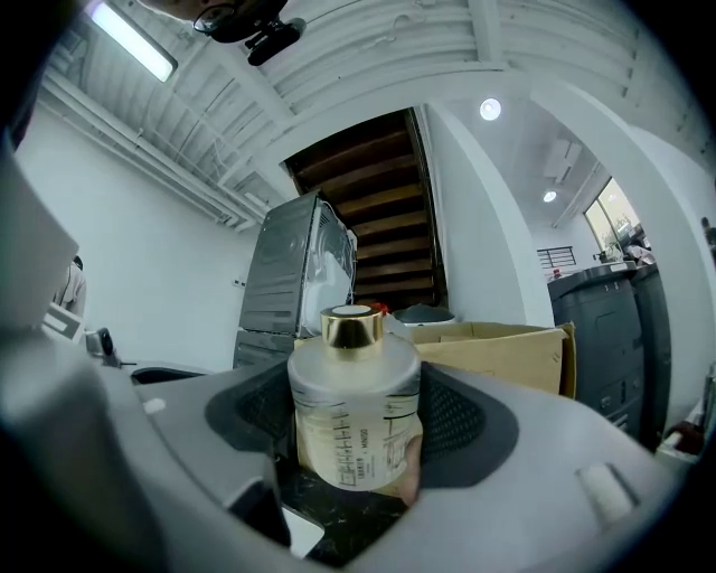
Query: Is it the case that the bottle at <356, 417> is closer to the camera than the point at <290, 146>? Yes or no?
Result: Yes.
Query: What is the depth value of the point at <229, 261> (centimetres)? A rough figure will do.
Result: 210 centimetres.
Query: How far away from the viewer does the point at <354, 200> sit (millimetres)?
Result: 1672 millimetres.
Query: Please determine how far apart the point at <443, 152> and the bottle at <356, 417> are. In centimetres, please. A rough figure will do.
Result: 142 centimetres.
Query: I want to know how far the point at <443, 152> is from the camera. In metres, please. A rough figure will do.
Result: 0.94 metres.
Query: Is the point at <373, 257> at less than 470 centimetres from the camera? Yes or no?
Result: Yes.
